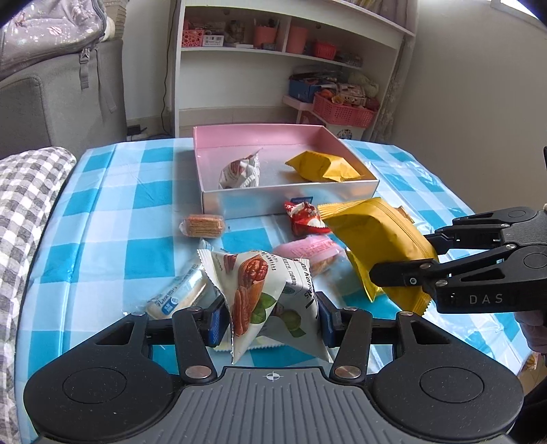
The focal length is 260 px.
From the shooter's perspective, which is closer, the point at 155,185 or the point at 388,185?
the point at 155,185

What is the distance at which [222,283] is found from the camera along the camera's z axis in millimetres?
121

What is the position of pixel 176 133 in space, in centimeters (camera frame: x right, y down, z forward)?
(-38.0, -39.9, 88.5)

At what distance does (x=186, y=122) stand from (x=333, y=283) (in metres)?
1.266

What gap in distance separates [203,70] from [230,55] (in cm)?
15.6

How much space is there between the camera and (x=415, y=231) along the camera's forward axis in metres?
0.183

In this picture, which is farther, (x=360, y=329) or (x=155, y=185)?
(x=155, y=185)

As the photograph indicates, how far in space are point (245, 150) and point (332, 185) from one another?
0.640 feet

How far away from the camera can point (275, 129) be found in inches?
17.83

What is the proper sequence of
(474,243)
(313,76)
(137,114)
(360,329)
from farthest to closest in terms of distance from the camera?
1. (313,76)
2. (137,114)
3. (474,243)
4. (360,329)

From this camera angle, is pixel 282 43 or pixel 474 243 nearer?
pixel 474 243

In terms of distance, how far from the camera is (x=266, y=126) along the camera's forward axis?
44.4 cm

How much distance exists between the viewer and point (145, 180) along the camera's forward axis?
0.342 metres

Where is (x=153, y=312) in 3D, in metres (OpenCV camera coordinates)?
(-0.103, 0.065, 0.193)

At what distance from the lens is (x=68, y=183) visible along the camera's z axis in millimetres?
308

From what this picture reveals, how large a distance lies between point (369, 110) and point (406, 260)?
1.184 metres

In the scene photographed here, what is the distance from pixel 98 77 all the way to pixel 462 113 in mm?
1333

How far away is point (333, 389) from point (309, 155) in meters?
0.357

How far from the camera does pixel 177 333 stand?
78 millimetres

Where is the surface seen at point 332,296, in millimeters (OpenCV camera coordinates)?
(61, 63, 259)

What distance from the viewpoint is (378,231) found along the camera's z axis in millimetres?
181

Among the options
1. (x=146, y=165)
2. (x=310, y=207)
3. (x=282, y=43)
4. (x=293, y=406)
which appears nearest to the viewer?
(x=293, y=406)

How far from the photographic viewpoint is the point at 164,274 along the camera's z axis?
0.797 ft
